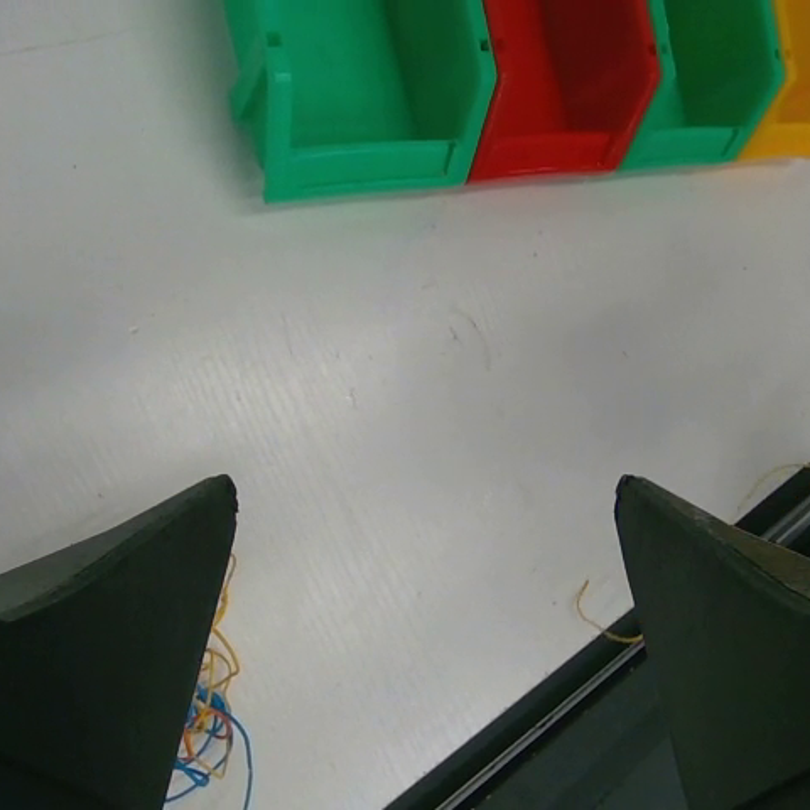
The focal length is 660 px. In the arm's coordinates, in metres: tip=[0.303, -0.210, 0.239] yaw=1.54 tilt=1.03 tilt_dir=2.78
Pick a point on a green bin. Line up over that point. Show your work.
Green bin: pixel (361, 97)
Going straight down, the gripper lands at: (226, 469)
Gap right in the image ≈ 0.072 m
Gap up in the image ≈ 0.216 m
Image right, in the arm's axes = (cos(yaw), sin(yaw)) = (cos(1.54), sin(1.54)) = (0.031, 1.000)
Image up, in the arm's axes = (-sin(yaw), cos(yaw)) = (-1.000, 0.031)
Move = gap right × image right + gap up × image up = 0.072 × (0.031, 1.000) + 0.216 × (-1.000, 0.031) = (-0.214, 0.079) m
New position = tip + move = (0.303, -0.210) + (-0.214, 0.079) = (0.089, -0.131) m
Distance to move = √((-0.214)² + 0.079²) = 0.228 m
Lined up to begin with (within 0.02 m)? 0.228 ≥ 0.02, so no
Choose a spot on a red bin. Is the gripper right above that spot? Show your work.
Red bin: pixel (579, 59)
Going straight down, the gripper lands at: (226, 469)
Gap right in the image ≈ 0.213 m
Gap up in the image ≈ 0.264 m
Image right, in the arm's axes = (cos(yaw), sin(yaw)) = (cos(1.54), sin(1.54)) = (0.031, 1.000)
Image up, in the arm's axes = (-sin(yaw), cos(yaw)) = (-1.000, 0.031)
Move = gap right × image right + gap up × image up = 0.213 × (0.031, 1.000) + 0.264 × (-1.000, 0.031) = (-0.257, 0.221) m
New position = tip + move = (0.303, -0.210) + (-0.257, 0.221) = (0.046, 0.011) m
Distance to move = √((-0.257)² + 0.221²) = 0.339 m
Lined up (within 0.02 m)? 0.339 ≥ 0.02, so no
